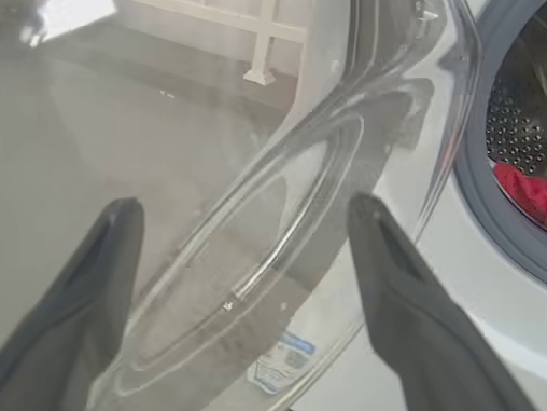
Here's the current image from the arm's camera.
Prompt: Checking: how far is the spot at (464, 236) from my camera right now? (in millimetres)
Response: about 501 mm

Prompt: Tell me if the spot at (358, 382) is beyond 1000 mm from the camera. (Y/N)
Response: N

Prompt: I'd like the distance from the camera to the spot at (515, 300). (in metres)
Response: about 0.512 m

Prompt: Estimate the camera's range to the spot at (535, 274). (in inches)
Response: about 19.3 in

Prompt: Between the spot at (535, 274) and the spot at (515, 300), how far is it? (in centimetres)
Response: about 3.5 cm

